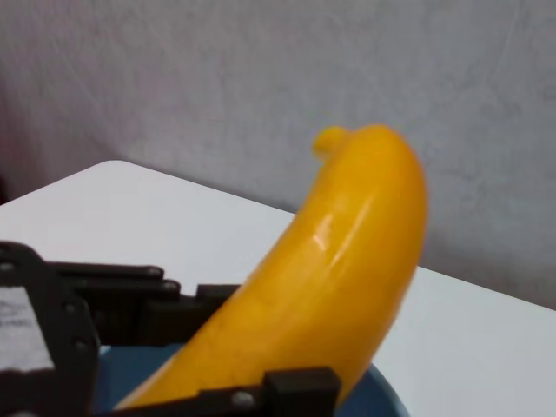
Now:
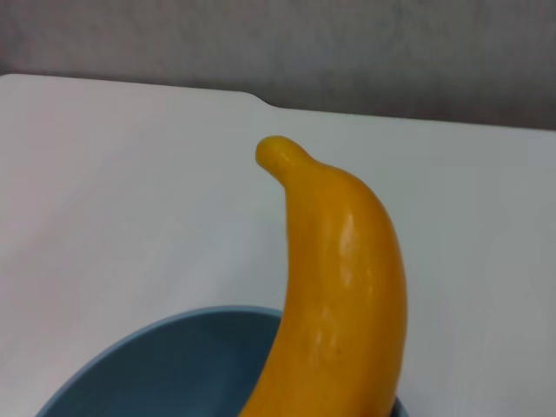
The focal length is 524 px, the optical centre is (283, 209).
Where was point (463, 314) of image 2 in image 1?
out of view
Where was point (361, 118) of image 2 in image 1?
[435, 275]
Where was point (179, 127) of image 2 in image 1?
[268, 244]
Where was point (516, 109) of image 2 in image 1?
out of view
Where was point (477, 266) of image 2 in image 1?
out of view
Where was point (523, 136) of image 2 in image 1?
out of view
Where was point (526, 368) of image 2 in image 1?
out of view
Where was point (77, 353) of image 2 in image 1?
out of view
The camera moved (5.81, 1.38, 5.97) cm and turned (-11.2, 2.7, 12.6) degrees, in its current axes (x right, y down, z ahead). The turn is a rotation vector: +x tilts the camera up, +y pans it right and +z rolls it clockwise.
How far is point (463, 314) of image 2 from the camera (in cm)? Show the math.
Same point in image 1: out of view, so can't triangulate
Depth by eye ~ 31.0 cm
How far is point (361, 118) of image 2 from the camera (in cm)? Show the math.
Same point in image 1: (435, 275)
Lens distortion: small
Without the rotation = (435, 275) rotated by (11.2, -2.7, -12.6) degrees = (408, 141)
Parallax in x = 408 - 361 = 47 px
Pixels from centre = 408 - 283 = 125 px
Depth = (focal length * move right - pixels from centre * move ahead) / parallax = (524 * 5.81 - 125 * 5.97) / 47 = (3044.44 - 746.25) / 47 = 2298.19 / 47 = 48.9 cm
